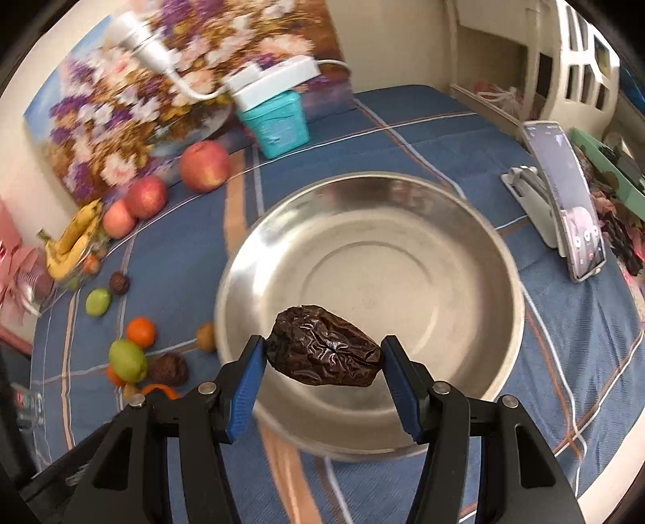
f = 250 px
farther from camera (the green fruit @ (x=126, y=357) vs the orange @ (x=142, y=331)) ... The orange.
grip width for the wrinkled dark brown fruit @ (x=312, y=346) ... 3 cm.
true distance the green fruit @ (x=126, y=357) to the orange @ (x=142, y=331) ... 4 cm.
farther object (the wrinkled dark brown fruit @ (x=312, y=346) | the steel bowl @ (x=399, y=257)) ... The steel bowl.
